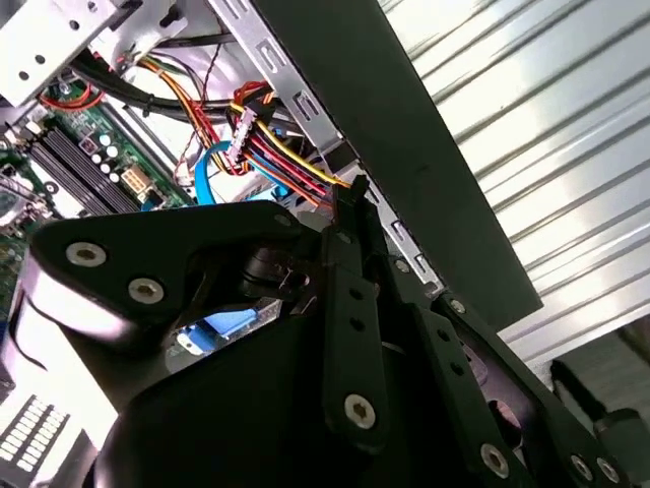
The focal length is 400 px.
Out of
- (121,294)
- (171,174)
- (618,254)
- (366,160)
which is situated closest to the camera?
(121,294)

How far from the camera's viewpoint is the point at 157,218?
0.289 ft

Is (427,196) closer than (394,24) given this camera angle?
Yes

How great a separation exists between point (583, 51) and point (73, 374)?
0.381m

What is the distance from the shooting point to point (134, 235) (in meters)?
0.080

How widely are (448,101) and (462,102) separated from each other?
0.012 meters

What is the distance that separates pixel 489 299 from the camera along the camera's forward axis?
20.0 centimetres

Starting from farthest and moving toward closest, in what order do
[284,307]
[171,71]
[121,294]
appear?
[171,71]
[284,307]
[121,294]

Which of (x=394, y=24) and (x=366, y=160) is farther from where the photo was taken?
(x=394, y=24)

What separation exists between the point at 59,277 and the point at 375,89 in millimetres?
125

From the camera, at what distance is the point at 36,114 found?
293 mm

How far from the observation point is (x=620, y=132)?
0.339 metres

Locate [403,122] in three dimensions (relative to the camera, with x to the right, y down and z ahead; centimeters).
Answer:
(3.2, -4.7, 15.8)

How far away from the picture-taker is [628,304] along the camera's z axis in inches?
16.65

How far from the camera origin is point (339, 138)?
0.164 meters

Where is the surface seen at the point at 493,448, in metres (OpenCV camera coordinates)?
(0.029, 0.036, 0.069)

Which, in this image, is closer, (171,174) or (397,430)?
(397,430)

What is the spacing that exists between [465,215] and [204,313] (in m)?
0.125

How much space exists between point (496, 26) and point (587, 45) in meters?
0.075

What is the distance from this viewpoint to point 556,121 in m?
0.333

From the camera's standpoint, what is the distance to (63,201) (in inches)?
13.08

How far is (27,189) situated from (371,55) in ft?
1.024

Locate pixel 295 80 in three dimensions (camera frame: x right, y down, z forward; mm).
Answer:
(-11, -61, 153)
